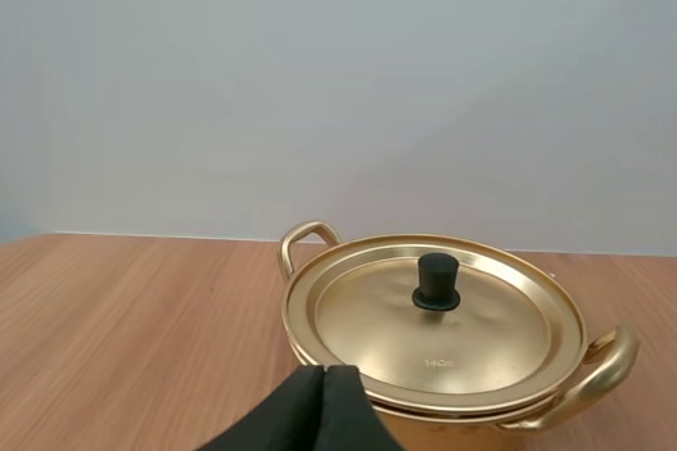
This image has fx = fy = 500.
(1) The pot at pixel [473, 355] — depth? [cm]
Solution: About 24.5 cm.
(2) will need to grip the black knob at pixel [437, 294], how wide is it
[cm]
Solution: About 1.9 cm, judging by the image.
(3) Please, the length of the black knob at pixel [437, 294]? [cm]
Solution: Probably 3.1 cm.
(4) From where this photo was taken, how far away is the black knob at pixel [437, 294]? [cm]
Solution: The depth is 27.1 cm.
